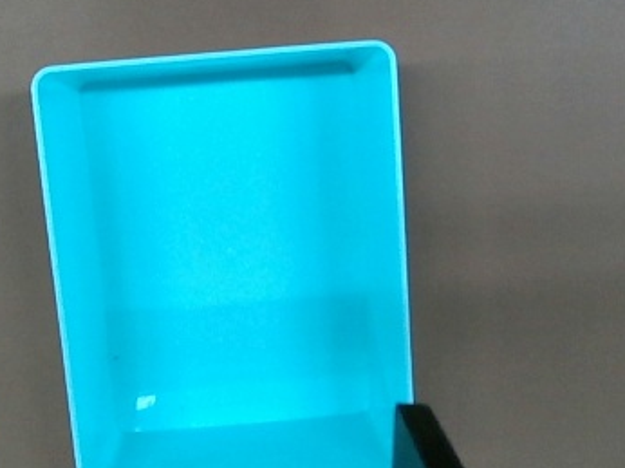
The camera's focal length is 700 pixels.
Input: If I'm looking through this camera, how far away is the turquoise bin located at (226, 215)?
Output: 569 mm.
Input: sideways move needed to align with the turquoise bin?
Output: Right by 3 mm.
